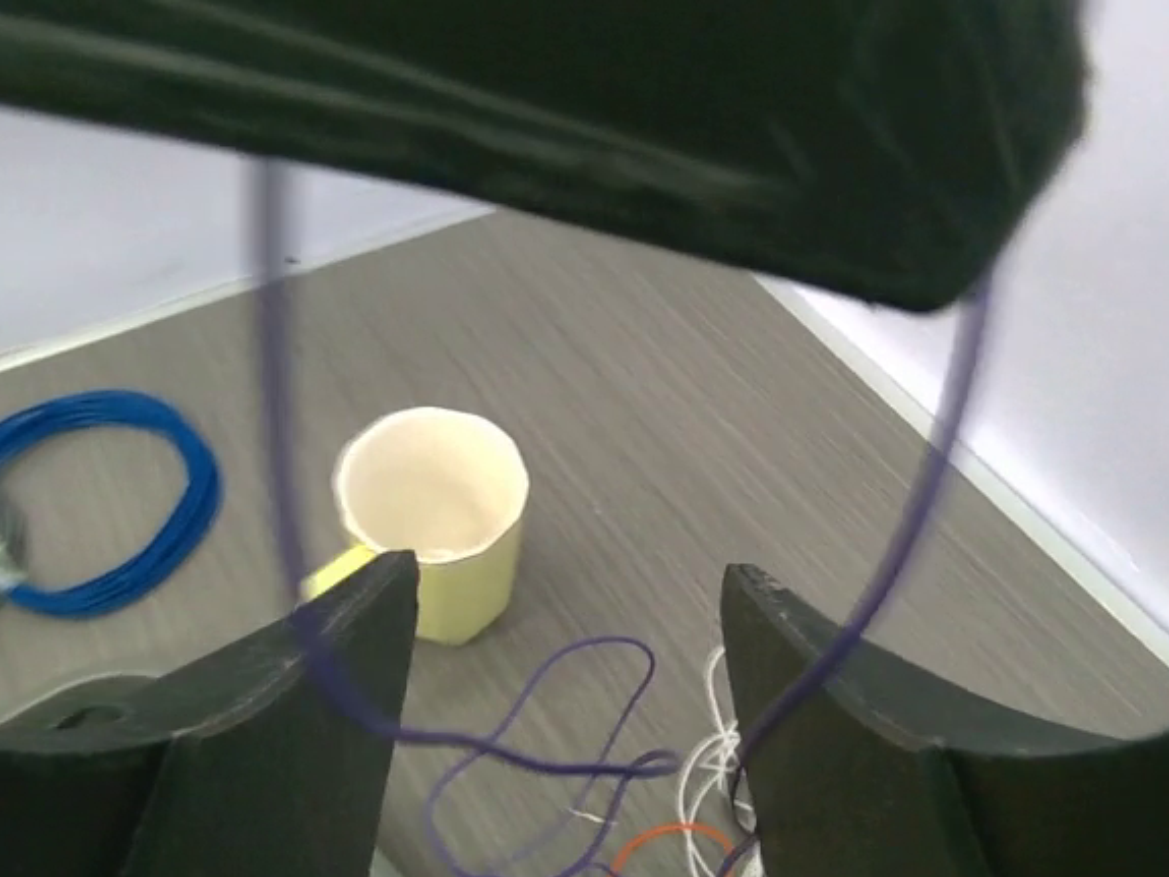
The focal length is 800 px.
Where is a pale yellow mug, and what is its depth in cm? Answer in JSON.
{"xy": [429, 483], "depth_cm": 39.8}
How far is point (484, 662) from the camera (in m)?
0.421
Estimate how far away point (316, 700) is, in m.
0.097
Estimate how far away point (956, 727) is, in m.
0.073
